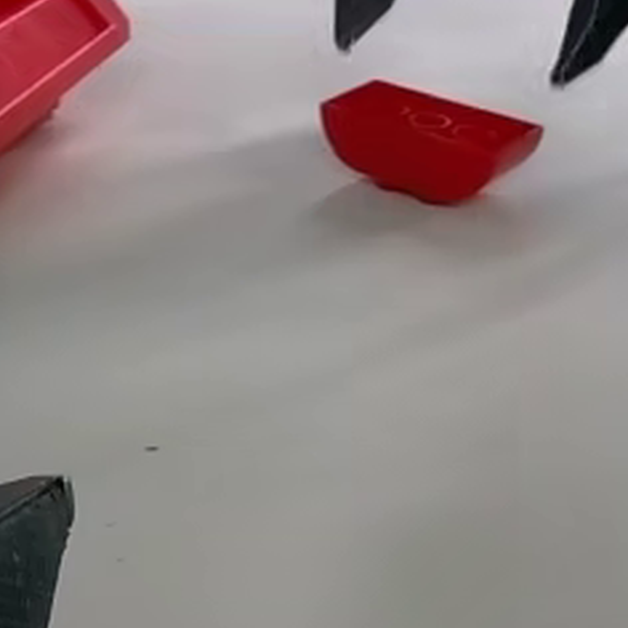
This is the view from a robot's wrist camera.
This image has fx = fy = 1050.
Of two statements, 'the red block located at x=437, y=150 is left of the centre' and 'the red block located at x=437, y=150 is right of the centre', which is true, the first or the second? The second.
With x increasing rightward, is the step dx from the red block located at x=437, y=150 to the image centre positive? No.
